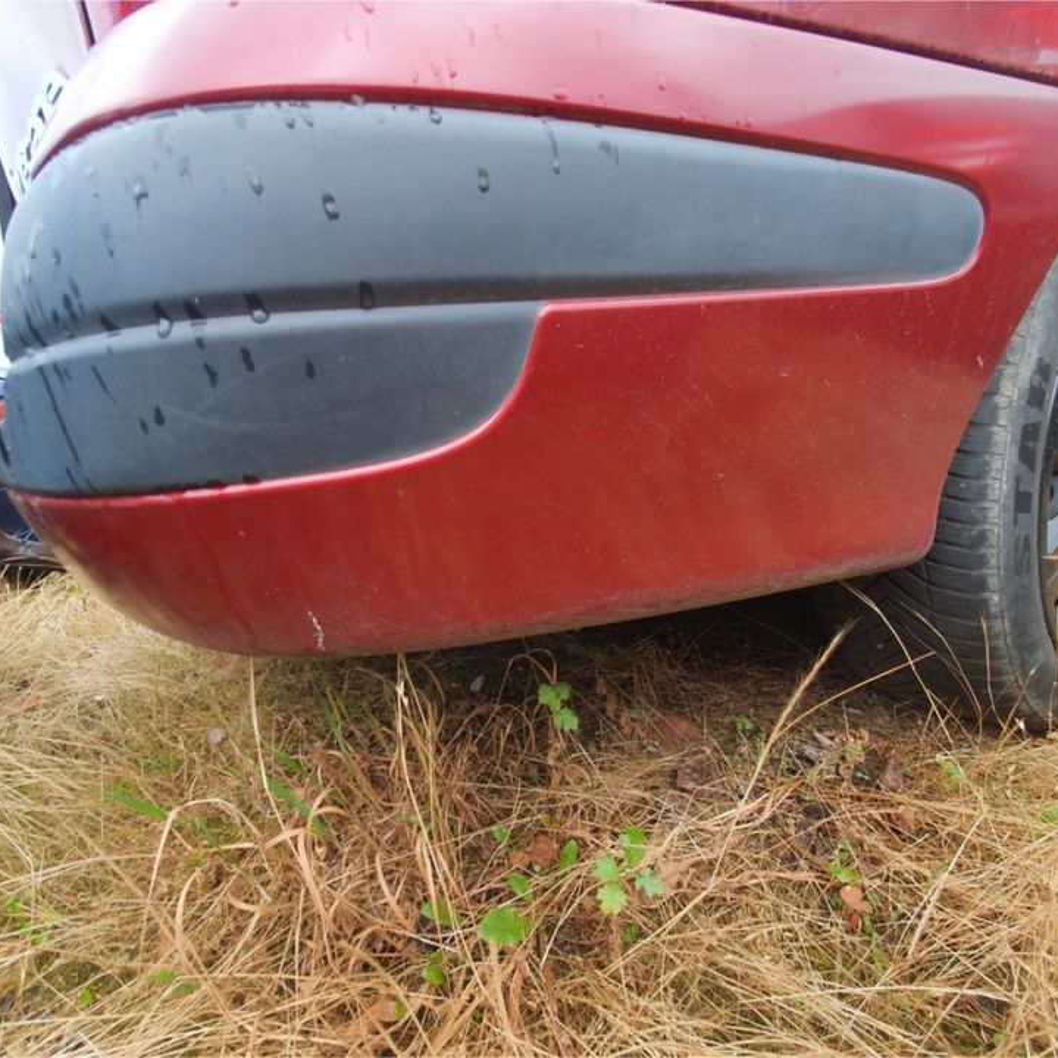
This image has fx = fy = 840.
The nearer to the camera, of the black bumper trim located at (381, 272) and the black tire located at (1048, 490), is the black bumper trim.
